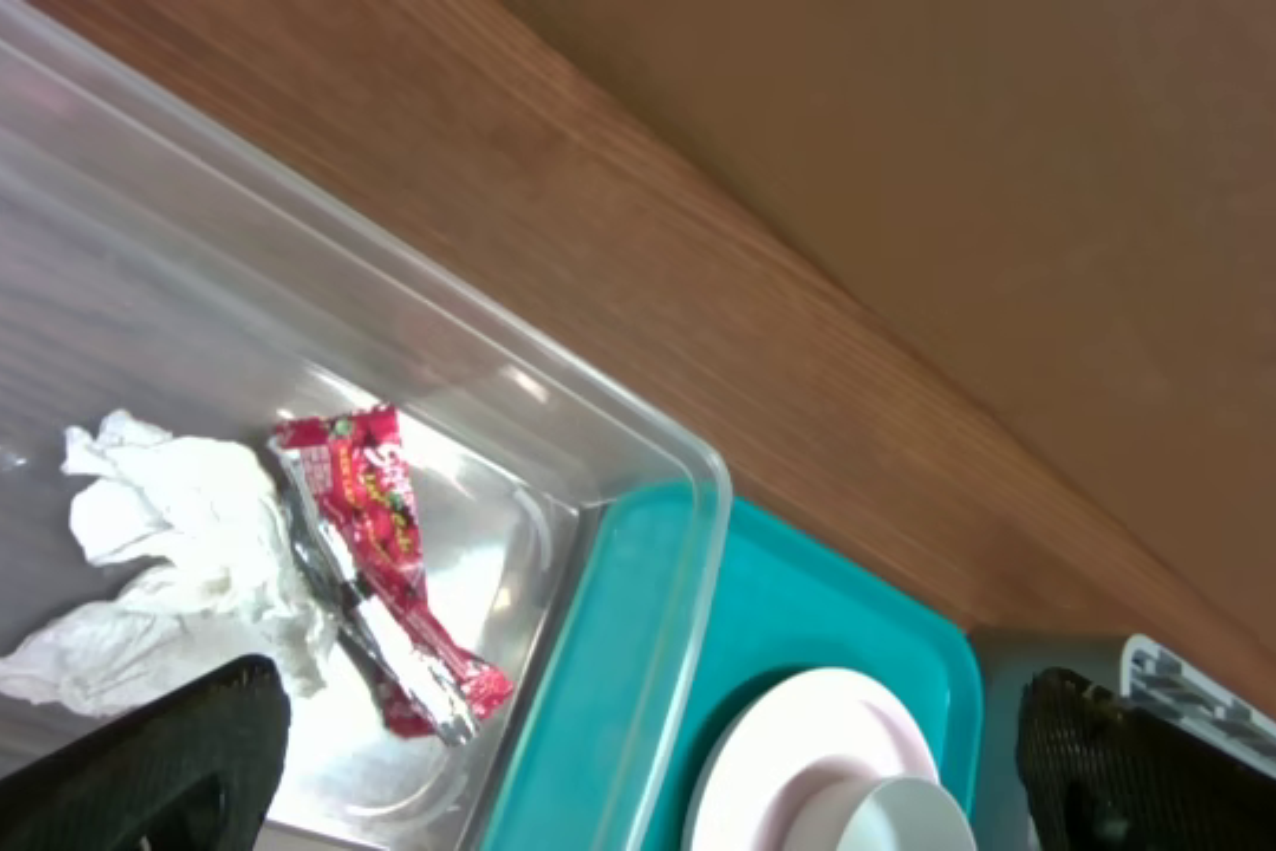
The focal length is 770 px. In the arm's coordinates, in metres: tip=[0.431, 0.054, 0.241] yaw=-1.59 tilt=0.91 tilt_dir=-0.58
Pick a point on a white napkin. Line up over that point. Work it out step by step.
White napkin: at (178, 507)
Spot straight below the gripper: (292, 661)
Error right in the picture ≈ -0.044 m
Error up in the picture ≈ 0.051 m
Picture right, in the arm's axes = (cos(yaw), sin(yaw)) = (cos(-1.59), sin(-1.59)) = (-0.019, -1.000)
Picture up, in the arm's axes = (-sin(yaw), cos(yaw)) = (1.000, -0.019)
Move = error right × picture right + error up × picture up = -0.044 × (-0.019, -1.000) + 0.051 × (1.000, -0.019) = (0.052, 0.043) m
New position = tip + move = (0.431, 0.054) + (0.052, 0.043) = (0.483, 0.097) m
Distance to move = √(0.052² + 0.043²) = 0.067 m
Lined up to begin with (within 0.02 m)? 0.067 ≥ 0.02, so no
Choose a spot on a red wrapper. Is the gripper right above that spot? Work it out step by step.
Red wrapper: at (348, 447)
Spot straight below the gripper: (292, 661)
Error right in the picture ≈ 0.008 m
Error up in the picture ≈ 0.078 m
Picture right, in the arm's axes = (cos(yaw), sin(yaw)) = (cos(-1.59), sin(-1.59)) = (-0.019, -1.000)
Picture up, in the arm's axes = (-sin(yaw), cos(yaw)) = (1.000, -0.019)
Move = error right × picture right + error up × picture up = 0.008 × (-0.019, -1.000) + 0.078 × (1.000, -0.019) = (0.078, -0.009) m
New position = tip + move = (0.431, 0.054) + (0.078, -0.009) = (0.509, 0.045) m
Distance to move = √(0.078² + (-0.009)²) = 0.079 m
Lined up (within 0.02 m)? 0.079 ≥ 0.02, so no
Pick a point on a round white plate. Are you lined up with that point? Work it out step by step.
Round white plate: at (830, 731)
Spot straight below the gripper: (292, 661)
Error right in the picture ≈ 0.283 m
Error up in the picture ≈ -0.039 m
Picture right, in the arm's axes = (cos(yaw), sin(yaw)) = (cos(-1.59), sin(-1.59)) = (-0.019, -1.000)
Picture up, in the arm's axes = (-sin(yaw), cos(yaw)) = (1.000, -0.019)
Move = error right × picture right + error up × picture up = 0.283 × (-0.019, -1.000) + (-0.039) × (1.000, -0.019) = (-0.044, -0.282) m
New position = tip + move = (0.431, 0.054) + (-0.044, -0.282) = (0.387, -0.228) m
Distance to move = √((-0.044)² + (-0.282)²) = 0.285 m
Lined up (within 0.02 m)? 0.285 ≥ 0.02, so no
